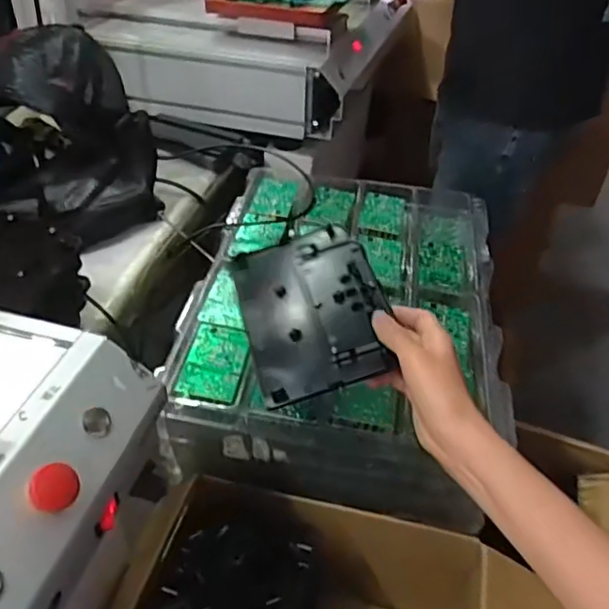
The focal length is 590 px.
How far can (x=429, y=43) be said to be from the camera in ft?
4.408

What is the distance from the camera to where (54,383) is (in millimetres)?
420

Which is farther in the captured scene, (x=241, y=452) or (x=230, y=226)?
(x=230, y=226)

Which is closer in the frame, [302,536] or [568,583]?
[568,583]

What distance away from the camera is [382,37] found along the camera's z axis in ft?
3.738

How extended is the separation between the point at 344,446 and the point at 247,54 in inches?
26.47

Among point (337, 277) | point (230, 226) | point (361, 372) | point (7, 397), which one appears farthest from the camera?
point (230, 226)

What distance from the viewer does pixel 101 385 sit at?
0.436m

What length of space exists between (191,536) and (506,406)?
348 millimetres

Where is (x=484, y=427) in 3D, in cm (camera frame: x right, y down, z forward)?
(13.9, 9.5, 45.8)

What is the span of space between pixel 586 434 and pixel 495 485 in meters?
1.452

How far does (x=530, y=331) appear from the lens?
69.73 inches

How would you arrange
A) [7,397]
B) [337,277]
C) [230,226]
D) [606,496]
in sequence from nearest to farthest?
[7,397]
[337,277]
[230,226]
[606,496]

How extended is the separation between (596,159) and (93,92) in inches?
48.76

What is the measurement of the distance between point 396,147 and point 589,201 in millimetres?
556

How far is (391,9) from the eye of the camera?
1249 mm

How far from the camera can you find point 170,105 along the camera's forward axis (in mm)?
1011

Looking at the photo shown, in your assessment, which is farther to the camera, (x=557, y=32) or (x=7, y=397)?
(x=557, y=32)

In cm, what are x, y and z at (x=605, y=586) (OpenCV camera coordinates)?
(20.1, 18.8, 39.5)

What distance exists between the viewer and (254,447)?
606 millimetres

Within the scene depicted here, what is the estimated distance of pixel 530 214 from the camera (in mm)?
1672

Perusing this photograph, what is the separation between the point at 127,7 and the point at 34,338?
0.829 m

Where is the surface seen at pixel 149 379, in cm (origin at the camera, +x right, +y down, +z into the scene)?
(-12.2, 5.9, 46.8)
